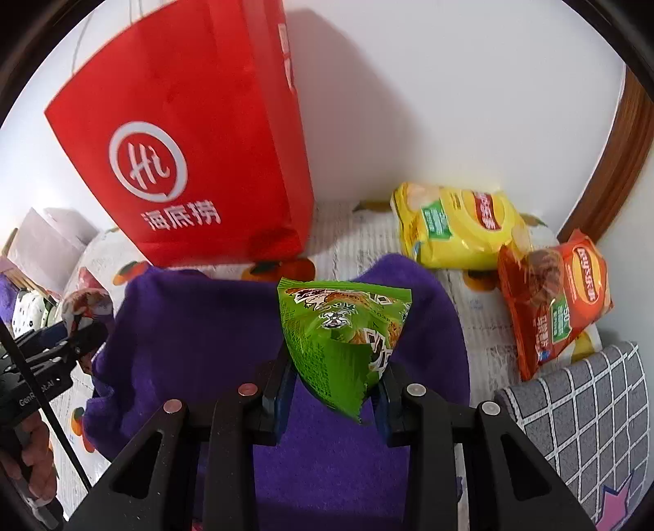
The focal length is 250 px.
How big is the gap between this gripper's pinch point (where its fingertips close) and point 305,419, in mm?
92

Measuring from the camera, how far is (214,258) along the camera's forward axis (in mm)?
258

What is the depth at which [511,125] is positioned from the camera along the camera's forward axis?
8.18 inches

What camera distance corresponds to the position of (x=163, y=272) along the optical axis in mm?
231

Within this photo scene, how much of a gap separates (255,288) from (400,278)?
4.98 inches

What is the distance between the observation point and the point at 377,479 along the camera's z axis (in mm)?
143

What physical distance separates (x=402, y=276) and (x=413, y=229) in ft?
0.19

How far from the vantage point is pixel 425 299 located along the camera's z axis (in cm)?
19.0

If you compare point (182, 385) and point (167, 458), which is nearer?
point (167, 458)

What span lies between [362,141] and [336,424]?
0.28 meters

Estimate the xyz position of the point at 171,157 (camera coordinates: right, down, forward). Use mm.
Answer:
(-123, -91, 147)

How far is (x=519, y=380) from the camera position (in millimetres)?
176

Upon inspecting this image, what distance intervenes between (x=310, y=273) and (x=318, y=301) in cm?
17.4

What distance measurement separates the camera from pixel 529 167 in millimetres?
250

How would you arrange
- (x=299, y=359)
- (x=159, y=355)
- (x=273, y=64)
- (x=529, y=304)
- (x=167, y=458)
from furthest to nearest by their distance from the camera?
1. (x=159, y=355)
2. (x=529, y=304)
3. (x=273, y=64)
4. (x=299, y=359)
5. (x=167, y=458)

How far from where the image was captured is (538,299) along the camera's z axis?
0.561 feet

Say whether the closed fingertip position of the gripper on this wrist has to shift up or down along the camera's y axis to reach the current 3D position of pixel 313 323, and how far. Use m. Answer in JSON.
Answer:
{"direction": "up", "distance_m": 0.021}

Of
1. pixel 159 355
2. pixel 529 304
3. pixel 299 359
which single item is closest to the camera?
pixel 299 359

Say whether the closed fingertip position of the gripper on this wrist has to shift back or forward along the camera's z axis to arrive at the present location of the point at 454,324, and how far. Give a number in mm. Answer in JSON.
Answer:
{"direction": "forward", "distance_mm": 43}

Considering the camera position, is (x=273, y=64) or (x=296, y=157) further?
(x=296, y=157)

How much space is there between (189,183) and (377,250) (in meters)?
0.20

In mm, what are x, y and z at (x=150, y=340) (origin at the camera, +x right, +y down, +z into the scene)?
(-199, 68, 217)

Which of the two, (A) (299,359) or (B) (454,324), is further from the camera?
(B) (454,324)

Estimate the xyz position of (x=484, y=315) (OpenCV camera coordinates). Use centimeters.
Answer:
(15.5, 3.9, 22.1)

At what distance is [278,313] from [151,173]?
0.17m

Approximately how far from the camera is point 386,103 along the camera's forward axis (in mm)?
217

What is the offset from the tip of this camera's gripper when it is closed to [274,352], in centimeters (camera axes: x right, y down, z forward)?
(-5.2, 2.9, 8.1)
